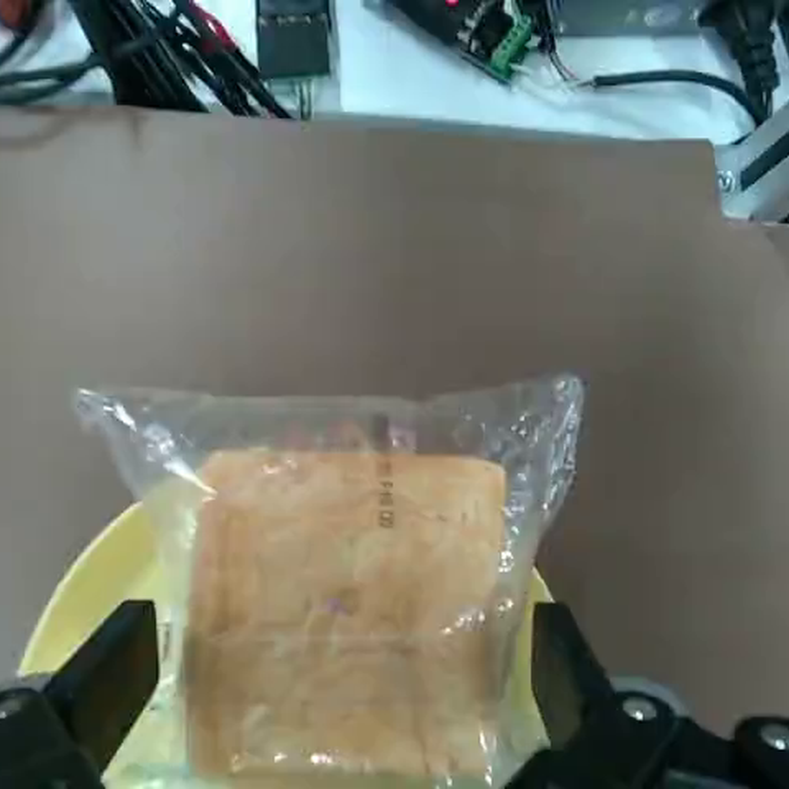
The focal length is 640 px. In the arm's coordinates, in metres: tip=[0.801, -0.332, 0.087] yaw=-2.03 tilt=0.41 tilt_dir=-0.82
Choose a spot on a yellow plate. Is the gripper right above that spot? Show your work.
Yellow plate: pixel (114, 571)
Going straight down, the gripper lands at: (348, 610)
Gap right in the image ≈ -0.075 m
Gap up in the image ≈ 0.009 m
Image right, in the arm's axes = (cos(yaw), sin(yaw)) = (cos(-2.03), sin(-2.03)) = (-0.443, -0.896)
Image up, in the arm's axes = (-sin(yaw), cos(yaw)) = (0.896, -0.443)
Move = gap right · image right + gap up · image up = -0.075 · (-0.443, -0.896) + 0.009 · (0.896, -0.443) = (0.041, 0.063) m
Target = tip + move = (0.801, -0.332) + (0.041, 0.063) = (0.842, -0.269) m
Length of the move = √(0.041² + 0.063²) = 0.075 m
Lined up (within 0.02 m)? 0.075 ≥ 0.02, so no
